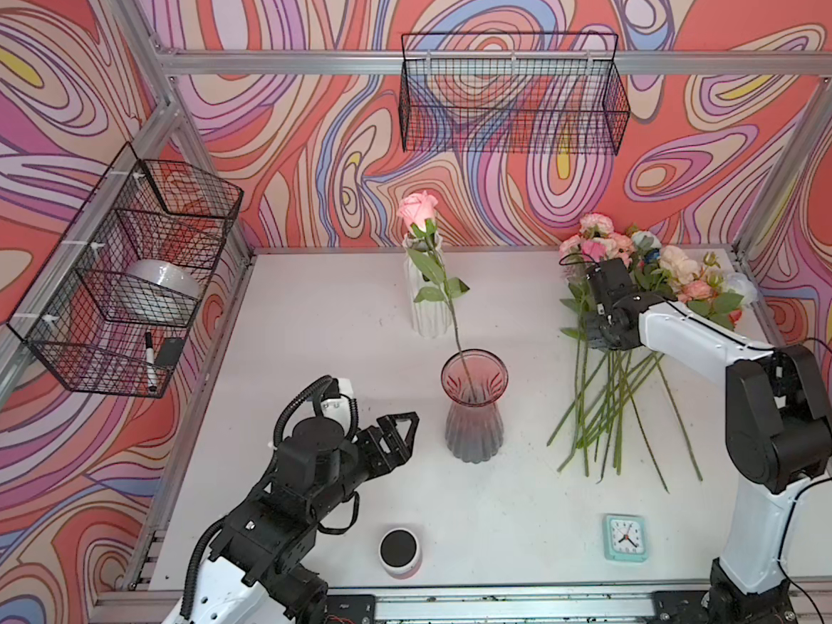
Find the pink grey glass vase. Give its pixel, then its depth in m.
(474, 381), 0.820 m
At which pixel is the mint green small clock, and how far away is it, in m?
(625, 535), 0.809 m
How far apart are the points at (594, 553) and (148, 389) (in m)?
0.691
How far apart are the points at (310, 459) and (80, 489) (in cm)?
44.4
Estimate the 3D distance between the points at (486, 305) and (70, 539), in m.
0.783
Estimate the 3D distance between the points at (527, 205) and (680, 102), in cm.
37.2
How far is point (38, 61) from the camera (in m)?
0.681
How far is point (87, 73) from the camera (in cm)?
76.8
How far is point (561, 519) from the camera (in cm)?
83.8
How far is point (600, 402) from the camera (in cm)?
97.7
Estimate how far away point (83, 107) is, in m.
0.759
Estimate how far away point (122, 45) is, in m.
0.850
